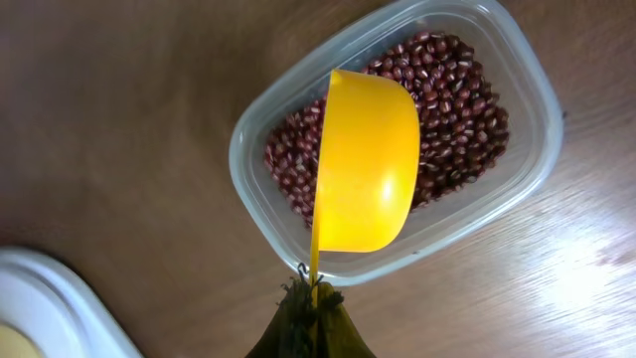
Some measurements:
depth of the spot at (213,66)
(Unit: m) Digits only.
0.244
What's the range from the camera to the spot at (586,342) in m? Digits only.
0.244
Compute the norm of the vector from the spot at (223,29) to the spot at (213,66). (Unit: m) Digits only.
0.028
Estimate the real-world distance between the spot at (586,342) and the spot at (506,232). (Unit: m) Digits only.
0.108
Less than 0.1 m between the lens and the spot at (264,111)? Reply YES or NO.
NO.
